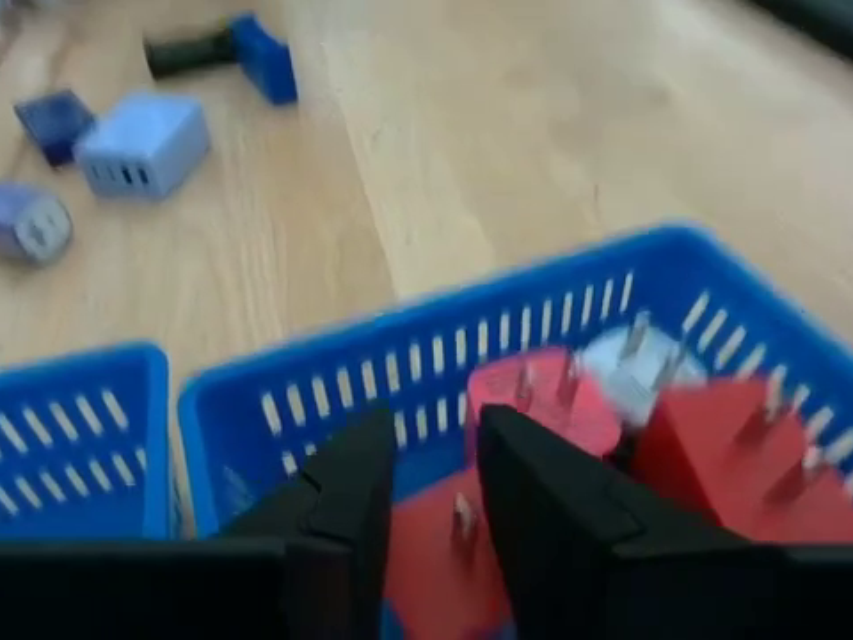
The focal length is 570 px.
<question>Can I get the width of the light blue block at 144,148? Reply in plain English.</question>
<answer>The physical width of the light blue block at 144,148 comes out to 50 mm.</answer>
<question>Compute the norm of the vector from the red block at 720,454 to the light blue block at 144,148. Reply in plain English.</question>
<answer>The estimated distance from the light blue block at 144,148 to the red block at 720,454 is 267 mm.</answer>
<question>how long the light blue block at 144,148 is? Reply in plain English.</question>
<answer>Physically, the light blue block at 144,148 is about 71 mm in length.</answer>
